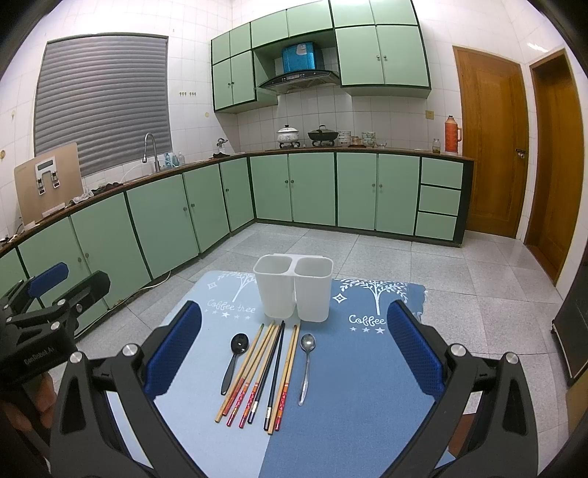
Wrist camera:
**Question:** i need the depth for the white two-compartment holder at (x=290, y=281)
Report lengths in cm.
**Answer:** 41.7 centimeters

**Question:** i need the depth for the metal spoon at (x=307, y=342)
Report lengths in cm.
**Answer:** 39.5 centimeters

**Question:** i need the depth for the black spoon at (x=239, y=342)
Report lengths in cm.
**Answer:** 39.5 centimeters

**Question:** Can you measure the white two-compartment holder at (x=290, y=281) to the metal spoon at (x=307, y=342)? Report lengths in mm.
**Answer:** 123 millimeters

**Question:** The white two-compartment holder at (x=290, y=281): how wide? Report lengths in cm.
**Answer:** 14.1 centimeters

